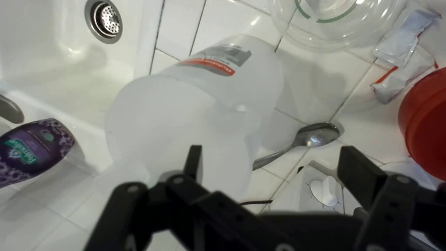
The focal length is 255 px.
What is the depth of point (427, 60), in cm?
28.1
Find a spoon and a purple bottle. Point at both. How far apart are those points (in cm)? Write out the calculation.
Spoon: at (315, 135), depth ≈ 35.2 cm
Purple bottle: at (35, 151), depth ≈ 49.4 cm
Difference in the image plane ≈ 49.1 cm
Depth difference = 49.4 - 35.2 = 14.2 cm
Straight-line distance = √(difference in the image plane² + depth difference²) = √(49.1² + 14.2²) = 51.1 cm
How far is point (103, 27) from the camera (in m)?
0.657
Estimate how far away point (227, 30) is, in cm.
34.6
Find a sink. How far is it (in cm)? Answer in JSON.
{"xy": [63, 70], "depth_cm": 67.7}
